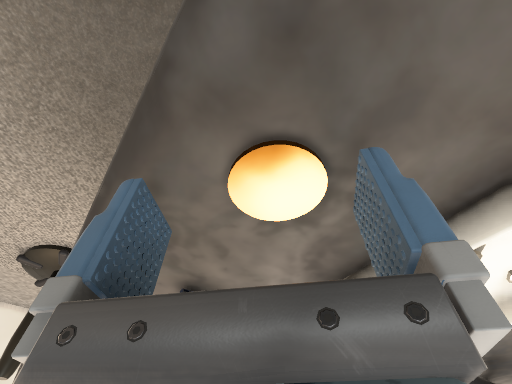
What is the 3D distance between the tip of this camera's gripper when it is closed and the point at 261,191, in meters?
0.01

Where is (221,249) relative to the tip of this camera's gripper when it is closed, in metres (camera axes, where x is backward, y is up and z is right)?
(-0.054, -0.037, -0.022)

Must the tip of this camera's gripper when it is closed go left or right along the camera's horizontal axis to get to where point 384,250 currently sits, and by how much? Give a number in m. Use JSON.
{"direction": "right", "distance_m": 0.047}

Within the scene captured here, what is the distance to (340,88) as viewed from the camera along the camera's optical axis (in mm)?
113

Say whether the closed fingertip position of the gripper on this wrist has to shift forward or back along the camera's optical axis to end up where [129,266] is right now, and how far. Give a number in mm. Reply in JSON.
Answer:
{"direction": "back", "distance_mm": 25}

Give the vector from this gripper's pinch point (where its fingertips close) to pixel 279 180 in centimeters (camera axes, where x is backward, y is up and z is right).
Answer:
(-0.7, 0.7, 1.3)

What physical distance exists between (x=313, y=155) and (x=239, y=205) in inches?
1.94

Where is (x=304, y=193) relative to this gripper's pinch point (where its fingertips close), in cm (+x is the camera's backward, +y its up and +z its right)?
(-1.3, 0.1, 2.7)

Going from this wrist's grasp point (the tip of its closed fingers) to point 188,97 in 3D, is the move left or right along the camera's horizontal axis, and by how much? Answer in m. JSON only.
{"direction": "left", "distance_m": 0.027}

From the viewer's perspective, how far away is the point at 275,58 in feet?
0.35

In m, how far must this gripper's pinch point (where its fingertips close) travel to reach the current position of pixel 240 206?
0.02

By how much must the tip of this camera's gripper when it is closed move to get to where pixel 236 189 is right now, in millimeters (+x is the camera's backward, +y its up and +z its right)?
(-13, 3, -9)

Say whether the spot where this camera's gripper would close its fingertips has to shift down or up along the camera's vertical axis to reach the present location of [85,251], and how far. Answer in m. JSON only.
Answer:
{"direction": "down", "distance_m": 0.019}

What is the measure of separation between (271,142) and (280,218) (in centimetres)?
4.9

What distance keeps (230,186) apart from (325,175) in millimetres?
49

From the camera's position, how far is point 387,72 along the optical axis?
109 millimetres

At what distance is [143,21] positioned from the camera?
2.530 ft

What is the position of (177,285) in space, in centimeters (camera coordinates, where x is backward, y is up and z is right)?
(-21.7, -7.4, -6.2)

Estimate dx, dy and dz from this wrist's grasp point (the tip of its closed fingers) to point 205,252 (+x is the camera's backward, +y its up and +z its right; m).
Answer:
(-0.057, -0.040, -0.033)

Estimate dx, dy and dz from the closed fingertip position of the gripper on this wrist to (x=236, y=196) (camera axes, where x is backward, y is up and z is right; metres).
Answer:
(-0.016, -0.001, -0.009)
